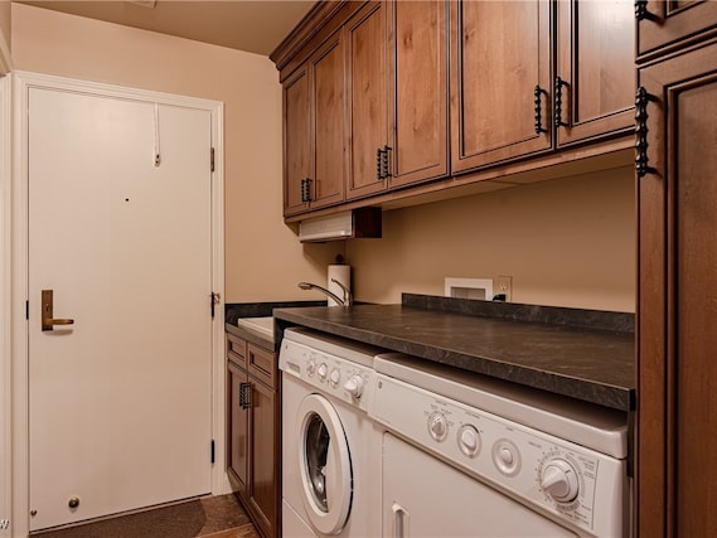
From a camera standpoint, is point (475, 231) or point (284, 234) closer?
point (475, 231)

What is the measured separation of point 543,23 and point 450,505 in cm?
116

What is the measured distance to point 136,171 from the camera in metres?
2.42

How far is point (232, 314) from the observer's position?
8.70ft

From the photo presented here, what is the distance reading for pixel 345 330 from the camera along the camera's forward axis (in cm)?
150

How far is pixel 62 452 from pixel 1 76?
5.73 feet

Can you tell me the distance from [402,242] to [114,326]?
58.8 inches

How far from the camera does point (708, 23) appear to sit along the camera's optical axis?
0.59 metres

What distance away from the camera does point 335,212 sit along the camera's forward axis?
2.34m

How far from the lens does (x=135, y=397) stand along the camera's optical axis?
243 cm

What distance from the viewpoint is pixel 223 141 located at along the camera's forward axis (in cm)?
265

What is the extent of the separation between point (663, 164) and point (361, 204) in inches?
59.2

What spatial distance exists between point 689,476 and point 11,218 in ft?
8.32

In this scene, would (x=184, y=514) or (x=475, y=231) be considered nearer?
(x=475, y=231)

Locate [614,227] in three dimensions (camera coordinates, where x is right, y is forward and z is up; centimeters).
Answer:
(76, 148, 12)

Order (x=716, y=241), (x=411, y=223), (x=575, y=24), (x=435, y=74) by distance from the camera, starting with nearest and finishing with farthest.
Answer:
(x=716, y=241) < (x=575, y=24) < (x=435, y=74) < (x=411, y=223)

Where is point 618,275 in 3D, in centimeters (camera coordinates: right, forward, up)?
(76, 147, -2)

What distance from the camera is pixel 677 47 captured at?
0.62 meters

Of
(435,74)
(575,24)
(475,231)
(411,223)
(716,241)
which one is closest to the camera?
(716,241)

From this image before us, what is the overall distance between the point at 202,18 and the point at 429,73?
136 cm

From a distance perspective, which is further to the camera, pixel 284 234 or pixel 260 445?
pixel 284 234

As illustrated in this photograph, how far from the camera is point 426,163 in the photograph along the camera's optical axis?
5.43ft

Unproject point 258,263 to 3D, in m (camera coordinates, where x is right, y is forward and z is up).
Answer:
(-0.57, 2.76, 0.03)
